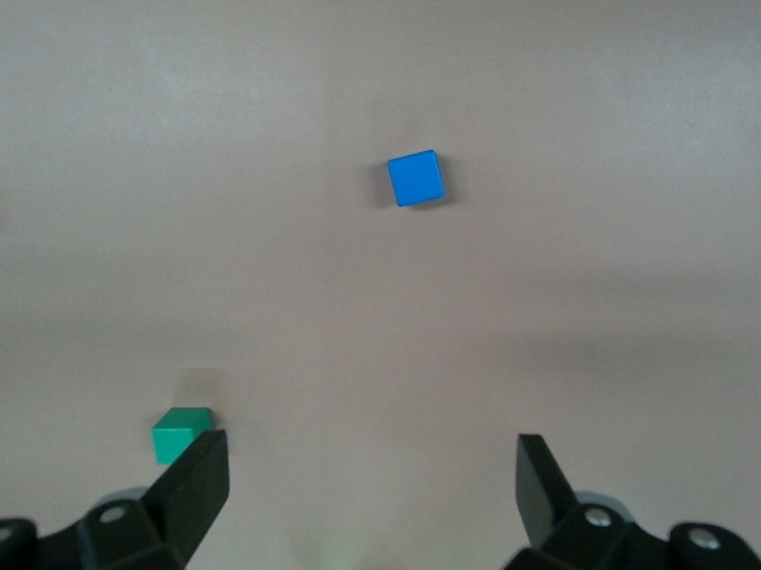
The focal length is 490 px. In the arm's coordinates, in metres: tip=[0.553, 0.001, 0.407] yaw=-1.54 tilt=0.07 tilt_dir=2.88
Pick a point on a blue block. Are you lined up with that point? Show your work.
Blue block: pixel (416, 177)
Going straight down, the gripper lands at: (404, 252)
Error right in the picture ≈ 0.015 m
Error up in the picture ≈ 0.087 m
Picture right, in the arm's axes = (cos(yaw), sin(yaw)) = (cos(-1.54), sin(-1.54)) = (0.031, -1.000)
Picture up, in the arm's axes = (-sin(yaw), cos(yaw)) = (1.000, 0.031)
Move = error right × picture right + error up × picture up = 0.015 × (0.031, -1.000) + 0.087 × (1.000, 0.031) = (0.087, -0.012) m
New position = tip + move = (0.553, 0.001) + (0.087, -0.012) = (0.640, -0.011) m
Length of the move = √(0.087² + (-0.012)²) = 0.088 m
Lined up (within 0.02 m)? 0.088 ≥ 0.02, so no
